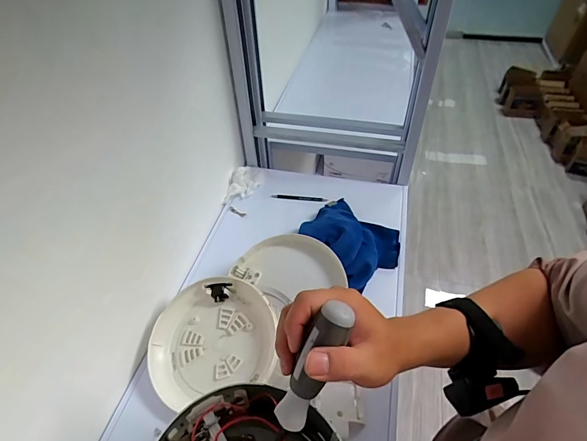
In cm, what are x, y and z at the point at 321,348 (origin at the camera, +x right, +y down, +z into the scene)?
(2.1, 9.5, 27.0)

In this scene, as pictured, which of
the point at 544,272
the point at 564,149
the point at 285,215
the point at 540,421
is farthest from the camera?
the point at 564,149

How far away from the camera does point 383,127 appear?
86.6cm

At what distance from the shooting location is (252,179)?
0.894m

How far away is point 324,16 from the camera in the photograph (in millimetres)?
2009

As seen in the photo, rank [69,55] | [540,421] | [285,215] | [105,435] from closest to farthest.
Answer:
[540,421] → [105,435] → [69,55] → [285,215]

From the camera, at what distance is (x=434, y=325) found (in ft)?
1.170

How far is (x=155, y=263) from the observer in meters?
0.792

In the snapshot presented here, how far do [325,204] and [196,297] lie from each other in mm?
360

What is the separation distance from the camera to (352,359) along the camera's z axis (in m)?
0.274

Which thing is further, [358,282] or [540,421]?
[358,282]

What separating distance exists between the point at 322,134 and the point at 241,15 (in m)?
0.313

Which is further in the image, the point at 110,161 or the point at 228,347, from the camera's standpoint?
the point at 110,161

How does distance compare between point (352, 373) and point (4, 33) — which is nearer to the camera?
point (352, 373)

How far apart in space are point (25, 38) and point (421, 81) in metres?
0.699

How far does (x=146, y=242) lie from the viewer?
31.10 inches

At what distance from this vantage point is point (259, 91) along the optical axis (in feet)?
2.821

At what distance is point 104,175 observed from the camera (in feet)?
2.397

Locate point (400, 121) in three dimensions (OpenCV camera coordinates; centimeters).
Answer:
(56.1, -51.7, 191.1)

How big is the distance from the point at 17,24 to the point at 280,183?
56.8cm

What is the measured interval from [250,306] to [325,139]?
48.3 cm

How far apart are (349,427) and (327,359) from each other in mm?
316

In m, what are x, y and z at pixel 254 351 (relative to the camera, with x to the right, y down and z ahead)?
(-0.061, 0.204, 0.567)
